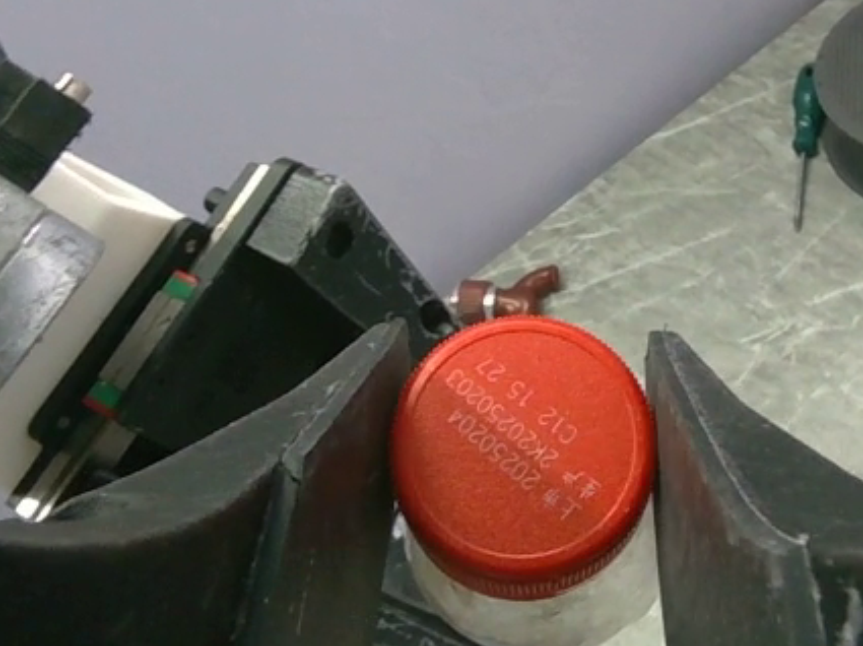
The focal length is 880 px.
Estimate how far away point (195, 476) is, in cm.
8.4
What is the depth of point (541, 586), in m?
0.118
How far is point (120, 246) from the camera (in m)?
0.162
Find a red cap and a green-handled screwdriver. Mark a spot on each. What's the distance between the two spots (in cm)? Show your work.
Red cap: pixel (522, 460), depth: about 12.2 cm
Green-handled screwdriver: pixel (811, 114), depth: about 71.4 cm
Gap across the image: about 24.6 cm
Depth gap = 71.4 - 12.2 = 59.2 cm
Total distance = sqrt(gap across the image^2 + depth gap^2) = sqrt(24.6^2 + 59.2^2) = 64.1 cm
